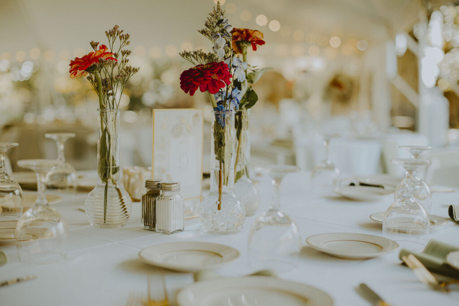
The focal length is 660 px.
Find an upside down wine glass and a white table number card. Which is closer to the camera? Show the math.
Upside down wine glass: at (274, 230), depth ≈ 95.4 cm
White table number card: at (179, 149), depth ≈ 122.5 cm
Depths: 95.4 < 122.5
Closer: upside down wine glass
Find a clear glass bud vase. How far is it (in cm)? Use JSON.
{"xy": [222, 180], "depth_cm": 111.3}
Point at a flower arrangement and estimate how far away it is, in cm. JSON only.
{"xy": [223, 79], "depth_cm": 106.7}
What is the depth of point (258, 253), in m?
0.948
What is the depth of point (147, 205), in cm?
112.6
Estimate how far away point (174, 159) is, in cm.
121.9
